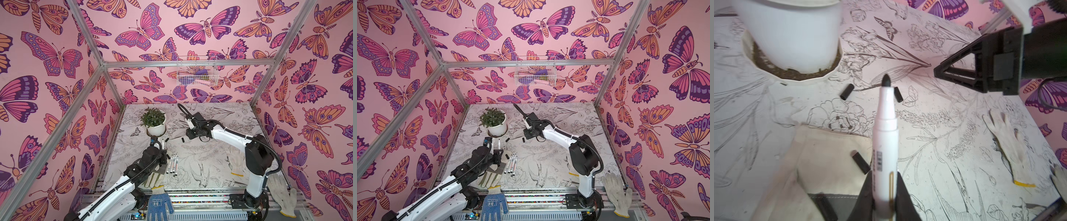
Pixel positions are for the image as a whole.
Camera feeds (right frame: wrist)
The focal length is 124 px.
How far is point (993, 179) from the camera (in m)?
0.308
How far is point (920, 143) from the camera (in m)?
0.274
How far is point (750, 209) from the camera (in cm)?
15.4
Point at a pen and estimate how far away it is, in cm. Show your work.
Position in the image: (884, 134)
Edge pixels: (872, 147), (898, 148)
Apparent span = √((898 − 872)² + (148 − 147)²) = 26 px
Physical span ≈ 1.3 cm
Distance from the camera = focal length × physical span ÷ apparent span = 124 × 1.3 ÷ 26 = 6.2 cm
